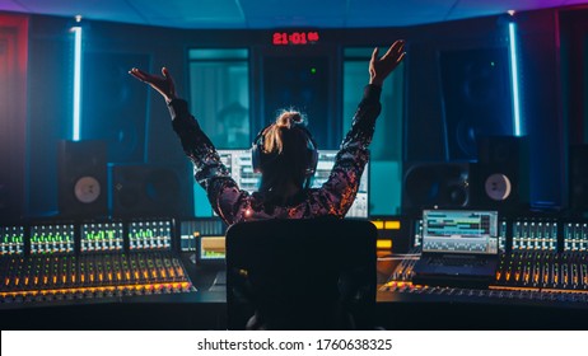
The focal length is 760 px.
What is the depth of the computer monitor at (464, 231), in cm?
314.8
